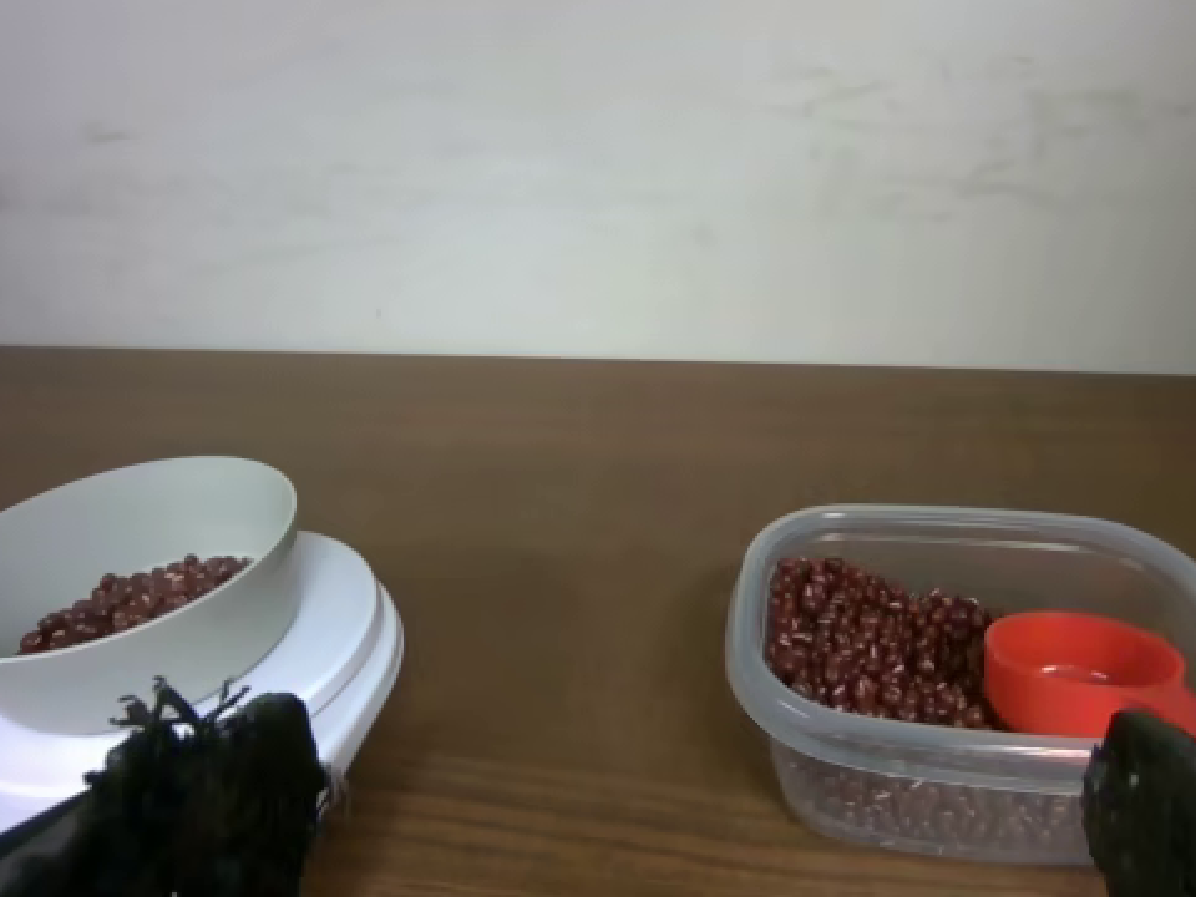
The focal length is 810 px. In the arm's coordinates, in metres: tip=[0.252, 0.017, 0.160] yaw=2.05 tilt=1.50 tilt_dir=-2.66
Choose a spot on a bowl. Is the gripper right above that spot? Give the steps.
Bowl: at (110, 591)
Going straight down, the gripper lands: below the picture
Offset right in the picture ≈ -0.247 m
Offset up in the picture ≈ 0.186 m
Picture right, in the arm's axes = (cos(yaw), sin(yaw)) = (cos(2.05), sin(2.05)) = (-0.461, 0.887)
Picture up, in the arm's axes = (-sin(yaw), cos(yaw)) = (-0.887, -0.461)
Move = offset right × picture right + offset up × picture up = -0.247 × (-0.461, 0.887) + 0.186 × (-0.887, -0.461) = (-0.051, -0.305) m
Target = tip + move = (0.252, 0.017) + (-0.051, -0.305) = (0.201, -0.288) m
Distance to move = √((-0.051)² + (-0.305)²) = 0.309 m
Lined up (within 0.02 m)? 0.309 ≥ 0.02, so no
